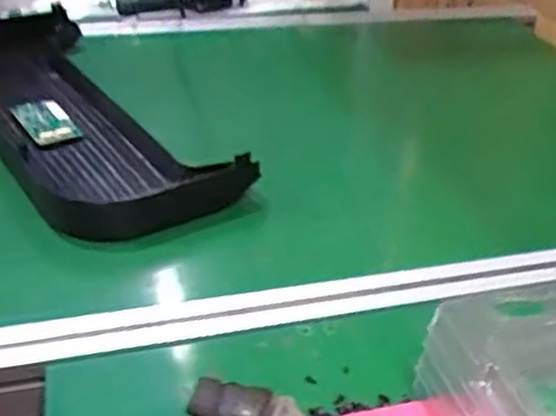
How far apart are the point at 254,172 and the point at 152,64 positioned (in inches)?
19.67

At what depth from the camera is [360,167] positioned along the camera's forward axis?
4.564 ft

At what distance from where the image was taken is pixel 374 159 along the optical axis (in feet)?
4.536

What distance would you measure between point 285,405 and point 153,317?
0.134 metres

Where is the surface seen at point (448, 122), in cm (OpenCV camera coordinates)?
(31.9, -15.9, 134.5)

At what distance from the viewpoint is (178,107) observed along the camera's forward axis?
119.6 cm

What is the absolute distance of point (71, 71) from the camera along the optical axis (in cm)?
92.3

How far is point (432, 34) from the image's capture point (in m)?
1.164

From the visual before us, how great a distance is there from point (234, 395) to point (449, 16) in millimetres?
889

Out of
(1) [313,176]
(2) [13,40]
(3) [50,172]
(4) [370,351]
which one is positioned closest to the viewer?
(4) [370,351]

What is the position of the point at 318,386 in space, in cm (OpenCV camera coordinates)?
(2.8, 12.5, 50.0)

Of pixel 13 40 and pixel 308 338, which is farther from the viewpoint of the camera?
pixel 13 40

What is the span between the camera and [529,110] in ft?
4.351

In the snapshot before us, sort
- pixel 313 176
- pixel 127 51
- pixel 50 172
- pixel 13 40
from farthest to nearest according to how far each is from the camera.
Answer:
pixel 313 176
pixel 127 51
pixel 13 40
pixel 50 172

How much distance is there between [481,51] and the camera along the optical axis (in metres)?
1.203

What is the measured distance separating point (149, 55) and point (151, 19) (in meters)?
0.062

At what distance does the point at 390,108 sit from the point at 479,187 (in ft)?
0.879

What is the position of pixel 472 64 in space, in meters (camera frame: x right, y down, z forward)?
(0.333, -0.245, 1.233)

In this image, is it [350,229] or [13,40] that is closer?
[13,40]

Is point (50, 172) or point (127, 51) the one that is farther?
point (127, 51)

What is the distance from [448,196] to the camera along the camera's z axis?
143.6cm

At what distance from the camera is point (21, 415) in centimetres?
53.6

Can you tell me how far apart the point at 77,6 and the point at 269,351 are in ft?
2.652
